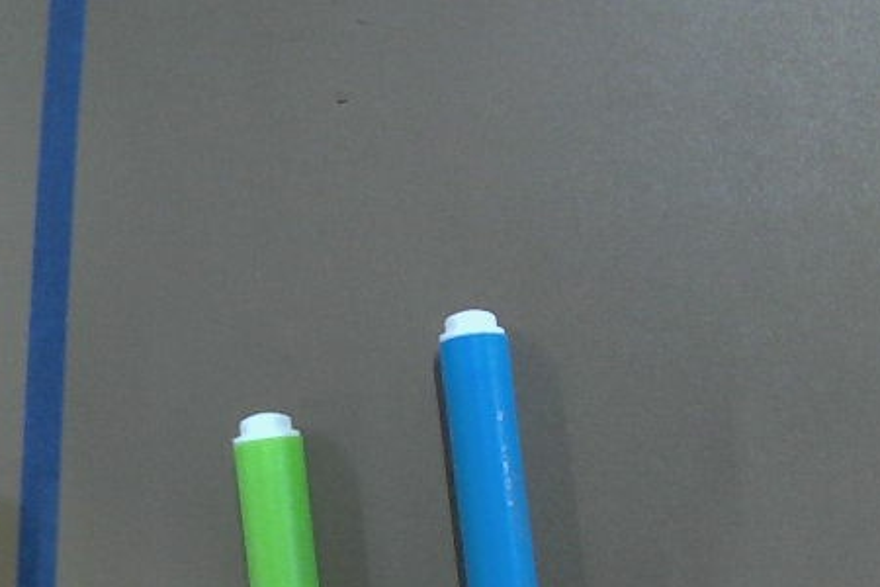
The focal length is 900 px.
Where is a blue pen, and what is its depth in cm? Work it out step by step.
Position in the image: (489, 476)
Edges: (467, 582), (535, 574)
Apparent size = √((535 − 467)² + (582 − 574)²) = 68 px
True size ≈ 1.5 cm
Distance from the camera = focal length × true size ÷ apparent size = 900 × 1.5 ÷ 68 = 19.9 cm
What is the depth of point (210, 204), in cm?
22.6
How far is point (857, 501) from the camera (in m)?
0.20
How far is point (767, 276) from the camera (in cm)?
21.0
